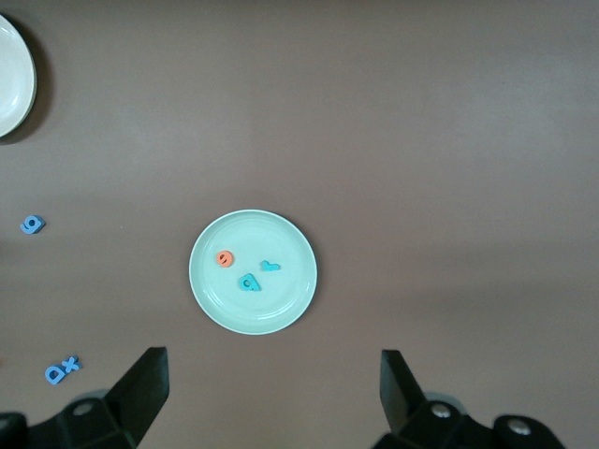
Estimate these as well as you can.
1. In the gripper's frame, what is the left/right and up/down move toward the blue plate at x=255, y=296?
Left by 0.060 m, down by 0.102 m.
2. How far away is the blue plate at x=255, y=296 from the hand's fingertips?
0.427 m.
